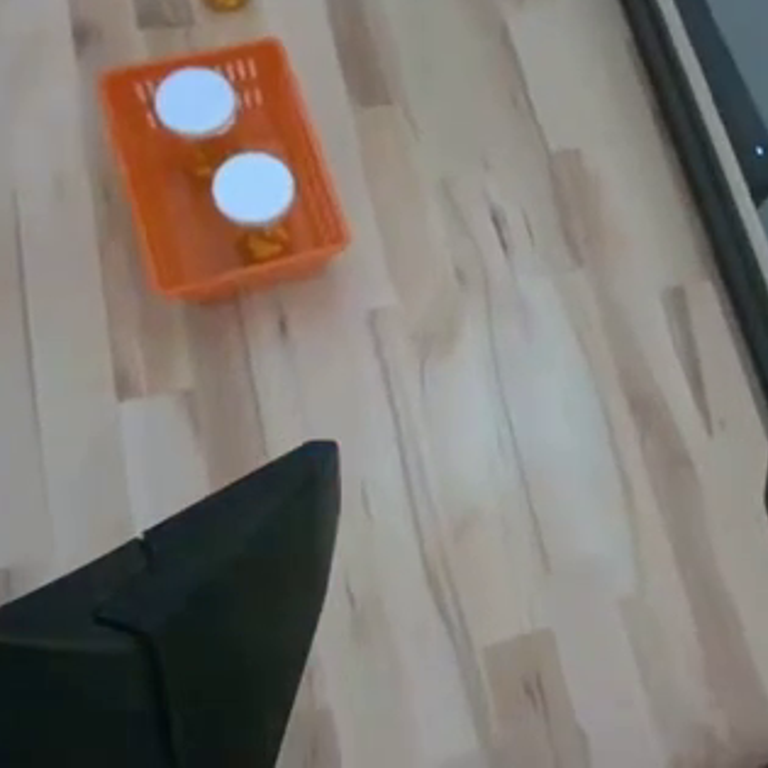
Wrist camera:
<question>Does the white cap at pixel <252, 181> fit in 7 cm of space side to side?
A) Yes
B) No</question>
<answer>A</answer>
